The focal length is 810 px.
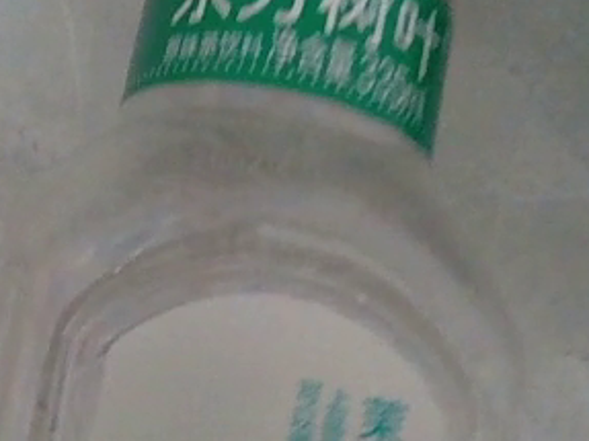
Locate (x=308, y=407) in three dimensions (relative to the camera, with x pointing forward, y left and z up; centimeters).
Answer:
(6.9, -0.1, -1.6)

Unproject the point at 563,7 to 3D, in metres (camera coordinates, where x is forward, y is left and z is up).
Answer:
(0.144, -0.044, 0.035)

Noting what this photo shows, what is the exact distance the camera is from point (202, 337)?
0.226 feet

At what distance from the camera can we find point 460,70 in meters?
0.139

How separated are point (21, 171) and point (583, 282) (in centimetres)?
9.4

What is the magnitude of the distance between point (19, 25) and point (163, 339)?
2.99 inches

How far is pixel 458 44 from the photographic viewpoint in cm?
14.0

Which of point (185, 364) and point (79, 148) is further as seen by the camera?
point (79, 148)

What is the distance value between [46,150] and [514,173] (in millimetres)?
76

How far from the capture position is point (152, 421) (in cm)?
6.7

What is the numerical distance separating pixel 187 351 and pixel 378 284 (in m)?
0.018

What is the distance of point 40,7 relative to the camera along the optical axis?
0.412ft

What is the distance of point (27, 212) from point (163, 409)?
0.065 metres

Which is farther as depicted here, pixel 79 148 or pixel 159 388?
pixel 79 148

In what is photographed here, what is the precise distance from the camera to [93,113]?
0.126 m

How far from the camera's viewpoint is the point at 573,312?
0.140 meters

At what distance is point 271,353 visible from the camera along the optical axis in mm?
69

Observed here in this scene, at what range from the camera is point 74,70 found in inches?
4.96

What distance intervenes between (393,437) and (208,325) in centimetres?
1.9

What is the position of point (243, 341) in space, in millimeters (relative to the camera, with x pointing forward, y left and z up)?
(69, 4, -10)
